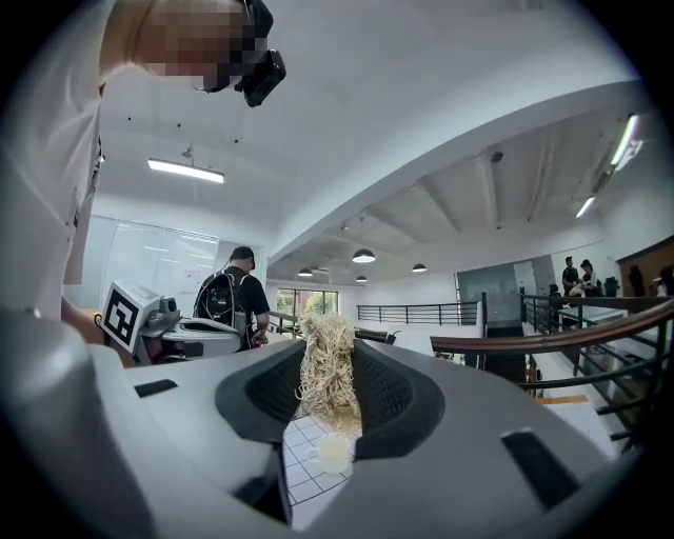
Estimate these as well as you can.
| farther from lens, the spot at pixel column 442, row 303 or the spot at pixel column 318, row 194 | The spot at pixel column 442, row 303. |
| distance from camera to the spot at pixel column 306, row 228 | 7.0 ft. |
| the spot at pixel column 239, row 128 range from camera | 6.0 ft. |
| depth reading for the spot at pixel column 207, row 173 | 5.6 ft. |
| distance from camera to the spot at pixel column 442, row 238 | 18.0 ft. |
